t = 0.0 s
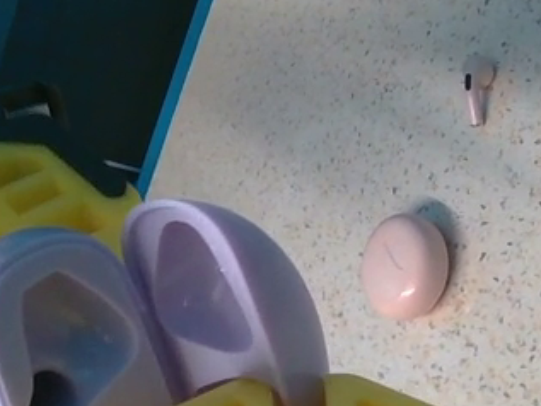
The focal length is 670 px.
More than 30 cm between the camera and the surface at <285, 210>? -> Yes.
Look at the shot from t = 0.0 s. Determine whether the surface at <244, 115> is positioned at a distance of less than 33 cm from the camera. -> No.
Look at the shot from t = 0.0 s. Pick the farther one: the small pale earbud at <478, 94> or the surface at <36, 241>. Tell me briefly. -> The small pale earbud at <478, 94> is the farther one.
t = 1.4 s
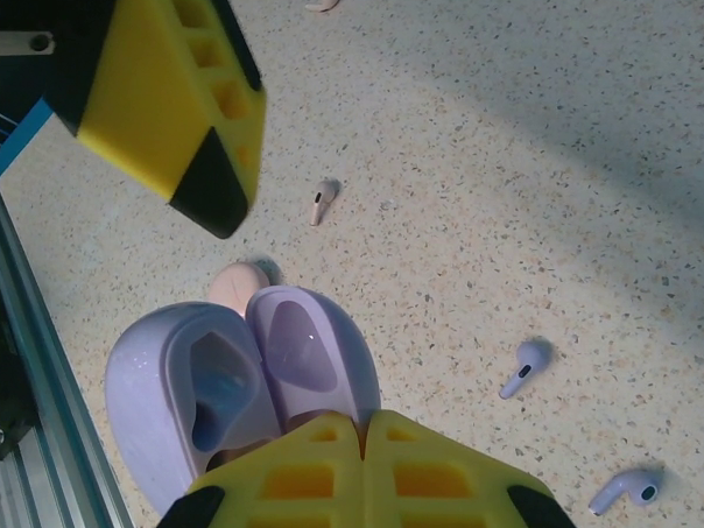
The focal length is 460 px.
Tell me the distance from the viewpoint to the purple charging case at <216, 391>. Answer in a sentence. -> The camera is 8.2 cm from the purple charging case at <216, 391>.
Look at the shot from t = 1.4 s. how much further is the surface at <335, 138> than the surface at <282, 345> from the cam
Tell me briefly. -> The gap is 26.2 cm.
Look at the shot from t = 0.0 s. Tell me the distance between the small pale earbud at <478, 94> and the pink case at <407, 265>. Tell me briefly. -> Around 8.3 cm.
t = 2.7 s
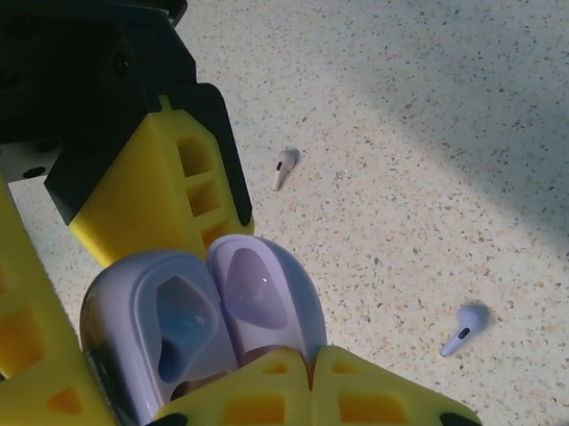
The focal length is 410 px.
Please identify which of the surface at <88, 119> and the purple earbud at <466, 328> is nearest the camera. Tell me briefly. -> The nearer one is the surface at <88, 119>.
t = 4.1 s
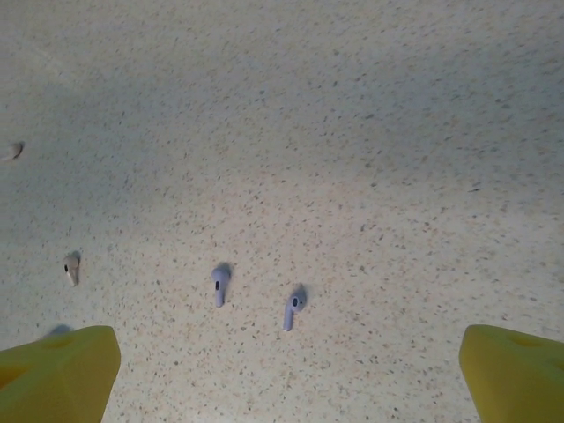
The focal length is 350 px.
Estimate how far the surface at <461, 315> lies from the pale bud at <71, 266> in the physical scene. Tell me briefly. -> My estimate is 36.2 cm.
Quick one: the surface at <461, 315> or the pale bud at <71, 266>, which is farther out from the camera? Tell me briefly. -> The pale bud at <71, 266> is further.
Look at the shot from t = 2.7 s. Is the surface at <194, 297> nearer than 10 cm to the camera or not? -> Yes.
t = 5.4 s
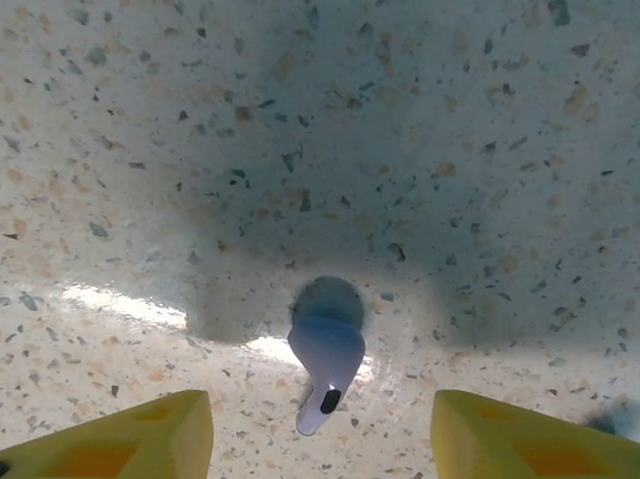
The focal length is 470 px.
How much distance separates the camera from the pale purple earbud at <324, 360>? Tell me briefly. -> It's roughly 9.4 cm from the lens.
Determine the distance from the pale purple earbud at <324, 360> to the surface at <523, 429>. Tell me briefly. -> About 3.8 cm apart.
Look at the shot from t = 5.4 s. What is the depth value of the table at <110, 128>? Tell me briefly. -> Estimated at 9.1 cm.
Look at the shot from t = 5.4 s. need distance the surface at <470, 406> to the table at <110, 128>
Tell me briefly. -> 8.5 cm
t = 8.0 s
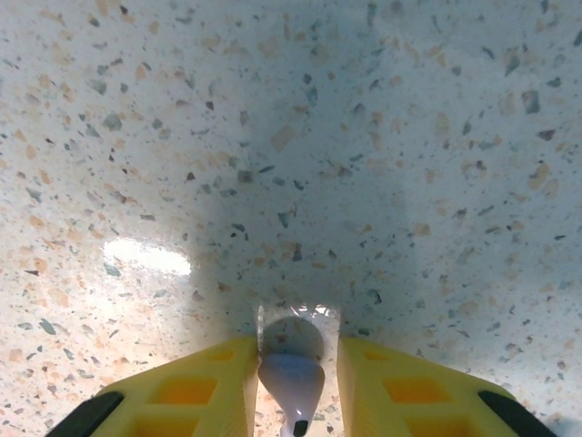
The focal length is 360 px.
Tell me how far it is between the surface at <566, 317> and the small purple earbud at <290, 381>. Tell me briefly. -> Looks like 6.9 cm.
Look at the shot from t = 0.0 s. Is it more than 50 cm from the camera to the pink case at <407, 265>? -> No.
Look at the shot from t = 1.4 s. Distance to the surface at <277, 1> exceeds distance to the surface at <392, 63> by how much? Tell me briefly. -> It's 8.7 cm deeper.
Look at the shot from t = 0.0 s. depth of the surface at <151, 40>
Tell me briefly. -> 73.3 cm from the camera.
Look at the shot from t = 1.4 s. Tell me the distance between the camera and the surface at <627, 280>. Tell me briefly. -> Depth: 23.4 cm.
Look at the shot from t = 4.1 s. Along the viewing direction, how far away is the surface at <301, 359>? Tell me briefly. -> Around 26.7 cm.
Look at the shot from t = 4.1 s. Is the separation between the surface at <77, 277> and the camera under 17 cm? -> No.
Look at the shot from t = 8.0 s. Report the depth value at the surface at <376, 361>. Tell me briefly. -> Maybe 7.5 cm.
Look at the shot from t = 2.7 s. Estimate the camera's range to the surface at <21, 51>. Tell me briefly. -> The depth is 8.9 cm.
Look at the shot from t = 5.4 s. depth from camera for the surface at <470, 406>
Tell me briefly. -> It's about 8.1 cm away.
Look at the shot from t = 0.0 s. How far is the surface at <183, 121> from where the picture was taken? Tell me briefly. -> The depth is 65.8 cm.
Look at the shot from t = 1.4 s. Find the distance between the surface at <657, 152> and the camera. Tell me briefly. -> Roughly 24.7 cm.
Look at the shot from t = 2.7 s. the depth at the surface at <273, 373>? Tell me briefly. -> Approximately 7.8 cm.
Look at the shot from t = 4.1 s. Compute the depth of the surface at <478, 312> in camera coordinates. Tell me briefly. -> Approximately 23.6 cm.
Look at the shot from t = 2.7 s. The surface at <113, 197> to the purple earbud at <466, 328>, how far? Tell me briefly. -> approx 19.6 cm
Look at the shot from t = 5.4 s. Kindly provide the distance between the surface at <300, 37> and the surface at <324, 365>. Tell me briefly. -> The distance is about 6.3 cm.
